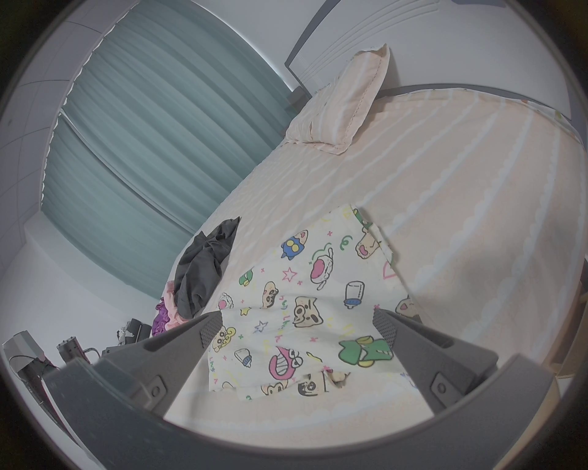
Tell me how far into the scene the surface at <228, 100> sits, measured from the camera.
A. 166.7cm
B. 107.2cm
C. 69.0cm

B.

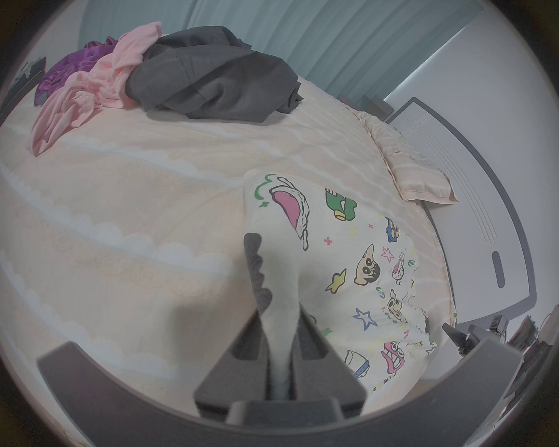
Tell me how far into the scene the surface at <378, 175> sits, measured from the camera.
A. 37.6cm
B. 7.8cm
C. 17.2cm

A.

